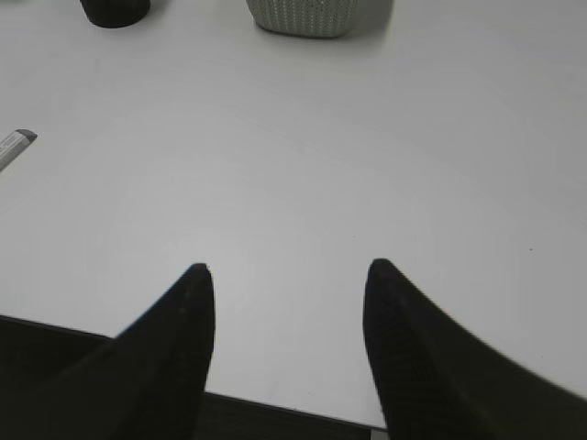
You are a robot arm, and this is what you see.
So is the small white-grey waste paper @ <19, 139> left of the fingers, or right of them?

left

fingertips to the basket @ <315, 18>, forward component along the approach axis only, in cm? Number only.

42.6

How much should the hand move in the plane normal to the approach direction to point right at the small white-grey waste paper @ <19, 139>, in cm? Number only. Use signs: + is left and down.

25.2, 5.0

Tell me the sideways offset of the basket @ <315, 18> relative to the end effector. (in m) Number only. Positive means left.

-0.034

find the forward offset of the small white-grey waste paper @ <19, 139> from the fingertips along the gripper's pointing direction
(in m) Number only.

0.325

